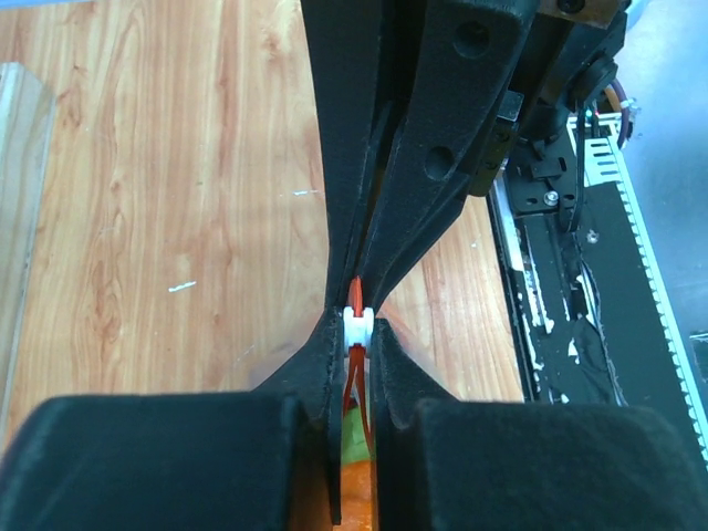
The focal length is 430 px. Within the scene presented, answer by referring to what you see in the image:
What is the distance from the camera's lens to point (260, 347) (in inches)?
15.03

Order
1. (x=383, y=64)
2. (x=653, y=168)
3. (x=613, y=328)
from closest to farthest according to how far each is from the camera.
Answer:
(x=383, y=64)
(x=613, y=328)
(x=653, y=168)

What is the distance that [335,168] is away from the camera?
0.411ft

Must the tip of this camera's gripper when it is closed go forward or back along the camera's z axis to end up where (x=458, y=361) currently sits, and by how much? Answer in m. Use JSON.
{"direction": "forward", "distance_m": 0.221}

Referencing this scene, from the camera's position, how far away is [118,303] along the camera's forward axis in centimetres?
40.0

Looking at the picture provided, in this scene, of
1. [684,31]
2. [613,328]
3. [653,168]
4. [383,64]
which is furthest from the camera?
[684,31]

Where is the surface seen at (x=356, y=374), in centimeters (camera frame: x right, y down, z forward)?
(-0.1, 3.1, 12.9)

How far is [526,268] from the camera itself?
0.392m

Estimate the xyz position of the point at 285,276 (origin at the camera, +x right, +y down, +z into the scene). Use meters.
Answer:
(-0.069, 0.006, 0.401)

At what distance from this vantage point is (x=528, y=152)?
41.6 cm

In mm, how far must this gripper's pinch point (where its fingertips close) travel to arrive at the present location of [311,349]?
43

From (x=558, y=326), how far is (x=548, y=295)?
0.093 feet

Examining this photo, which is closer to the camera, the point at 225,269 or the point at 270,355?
the point at 270,355

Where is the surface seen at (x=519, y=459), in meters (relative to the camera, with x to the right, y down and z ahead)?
(0.012, 0.014, 0.031)

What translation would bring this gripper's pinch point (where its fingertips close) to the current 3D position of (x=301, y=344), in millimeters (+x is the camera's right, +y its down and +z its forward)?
(-51, 48, 232)

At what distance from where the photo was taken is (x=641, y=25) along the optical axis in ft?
1.527

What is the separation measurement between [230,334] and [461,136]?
326 millimetres

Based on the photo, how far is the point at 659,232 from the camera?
39.4 cm

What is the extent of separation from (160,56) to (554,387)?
0.533 m

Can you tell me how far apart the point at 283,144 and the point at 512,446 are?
444mm

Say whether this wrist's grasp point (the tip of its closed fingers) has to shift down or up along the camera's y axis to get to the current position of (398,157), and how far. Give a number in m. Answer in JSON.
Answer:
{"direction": "up", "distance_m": 0.049}

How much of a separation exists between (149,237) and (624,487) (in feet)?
1.479

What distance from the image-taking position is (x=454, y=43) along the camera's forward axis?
9.3cm

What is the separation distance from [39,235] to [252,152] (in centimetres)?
22.7

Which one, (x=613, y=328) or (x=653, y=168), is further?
(x=653, y=168)

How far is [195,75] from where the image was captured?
1.560ft
